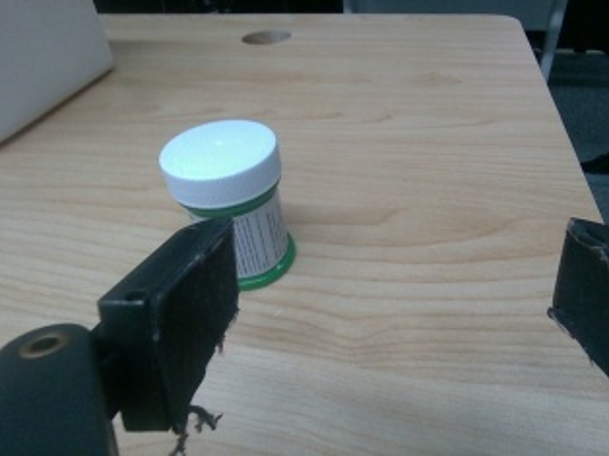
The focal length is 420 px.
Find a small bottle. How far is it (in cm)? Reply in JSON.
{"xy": [220, 160], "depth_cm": 13.9}
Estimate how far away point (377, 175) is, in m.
0.224
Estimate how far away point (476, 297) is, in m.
0.160
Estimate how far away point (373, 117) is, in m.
0.276
